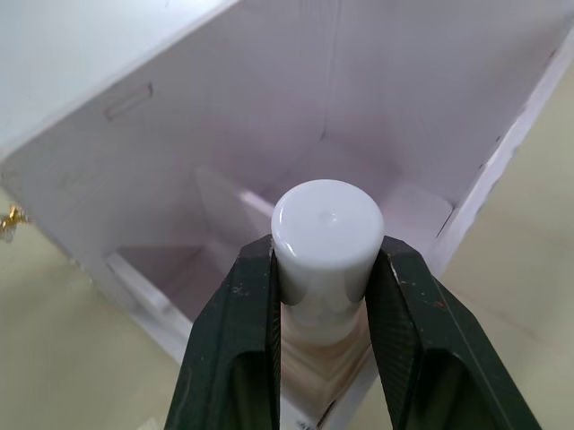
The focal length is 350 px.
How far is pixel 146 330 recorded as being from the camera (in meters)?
0.182

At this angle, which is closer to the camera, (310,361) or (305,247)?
(305,247)

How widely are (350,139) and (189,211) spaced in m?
0.126

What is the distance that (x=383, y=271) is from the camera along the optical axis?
3.11 inches

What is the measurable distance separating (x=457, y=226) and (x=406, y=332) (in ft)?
0.153

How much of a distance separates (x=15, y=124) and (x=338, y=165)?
0.184 metres

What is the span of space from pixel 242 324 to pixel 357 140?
19.9cm

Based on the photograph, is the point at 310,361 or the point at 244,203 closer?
the point at 310,361

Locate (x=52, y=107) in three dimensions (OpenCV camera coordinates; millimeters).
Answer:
(-74, -33, 109)

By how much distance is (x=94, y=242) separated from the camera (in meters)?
0.137

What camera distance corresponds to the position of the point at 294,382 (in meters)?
0.103

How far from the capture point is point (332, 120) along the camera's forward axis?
0.787ft

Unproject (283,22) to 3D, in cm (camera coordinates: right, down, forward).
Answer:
(-0.2, -8.9, 16.3)

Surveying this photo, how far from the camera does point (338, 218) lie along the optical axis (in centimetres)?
8.0

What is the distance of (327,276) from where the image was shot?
0.247 ft

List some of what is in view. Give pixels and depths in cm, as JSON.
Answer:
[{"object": "beige bottle", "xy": [326, 220], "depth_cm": 8.0}]

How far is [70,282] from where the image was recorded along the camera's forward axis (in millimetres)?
201
